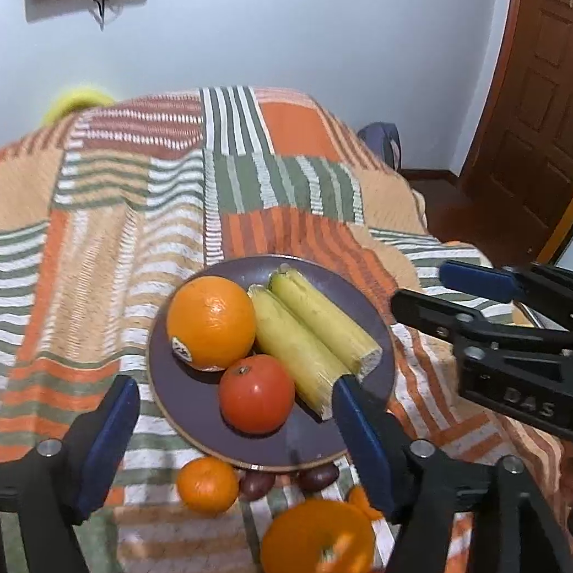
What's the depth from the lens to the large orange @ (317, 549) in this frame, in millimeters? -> 129 mm
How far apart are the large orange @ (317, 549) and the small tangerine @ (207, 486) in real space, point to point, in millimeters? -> 70 mm
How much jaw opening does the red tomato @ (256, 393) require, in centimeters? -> 4.9 cm
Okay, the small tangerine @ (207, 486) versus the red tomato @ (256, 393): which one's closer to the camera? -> the small tangerine
